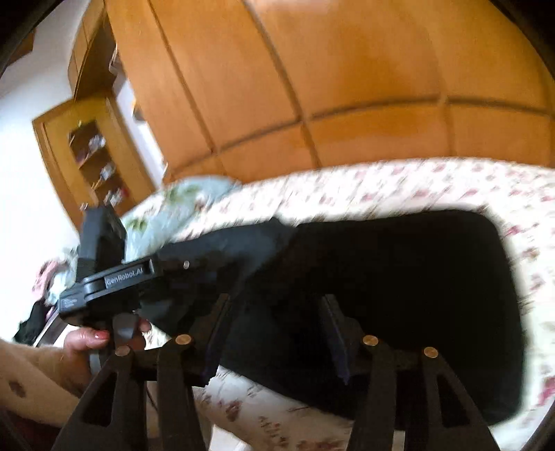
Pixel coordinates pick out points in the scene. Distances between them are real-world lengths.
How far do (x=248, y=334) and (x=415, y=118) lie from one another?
56.5 cm

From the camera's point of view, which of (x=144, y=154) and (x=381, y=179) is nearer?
(x=381, y=179)

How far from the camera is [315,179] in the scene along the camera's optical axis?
20.16 inches

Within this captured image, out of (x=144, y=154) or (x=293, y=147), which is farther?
(x=144, y=154)

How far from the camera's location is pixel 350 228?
0.262 meters

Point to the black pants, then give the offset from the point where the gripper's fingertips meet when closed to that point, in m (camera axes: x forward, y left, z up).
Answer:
(399, 295), offset (0.030, -0.105, -0.012)

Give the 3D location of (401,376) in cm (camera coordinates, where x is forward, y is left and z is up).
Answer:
(6.1, -4.9, -5.4)

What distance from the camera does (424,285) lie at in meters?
0.154

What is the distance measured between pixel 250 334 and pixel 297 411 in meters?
0.086

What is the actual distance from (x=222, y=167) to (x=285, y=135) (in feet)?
1.075

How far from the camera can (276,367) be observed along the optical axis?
0.495ft

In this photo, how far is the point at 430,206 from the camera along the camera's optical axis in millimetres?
258

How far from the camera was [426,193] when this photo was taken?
0.287 m

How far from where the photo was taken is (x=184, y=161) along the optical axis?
898 millimetres

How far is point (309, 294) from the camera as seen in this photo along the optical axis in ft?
0.662

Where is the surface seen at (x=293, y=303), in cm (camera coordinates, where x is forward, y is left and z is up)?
(20.1, -1.6, -6.3)

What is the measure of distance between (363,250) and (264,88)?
565 mm

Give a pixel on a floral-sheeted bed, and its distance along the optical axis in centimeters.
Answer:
[434, 187], 28.9 centimeters
